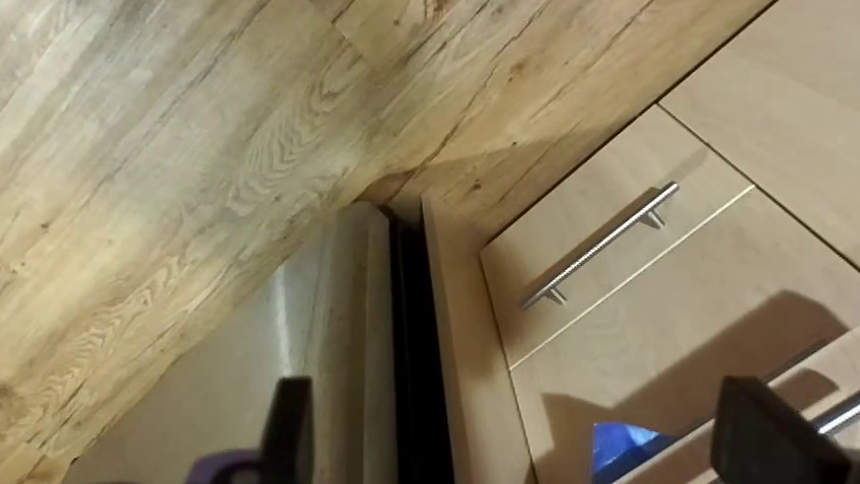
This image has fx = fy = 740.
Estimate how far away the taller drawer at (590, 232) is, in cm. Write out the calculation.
Actual size ≈ 28.8 cm
Opposite edges: (494, 306), (705, 145)
Apparent size = √((705 - 494)² + (306 - 145)²) = 265 px
Depth = focal length · actual size / apparent size = 740 · 28.8 / 265 = 80.4 cm
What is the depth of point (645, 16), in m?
0.980
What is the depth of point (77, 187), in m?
1.091
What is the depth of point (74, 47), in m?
0.995
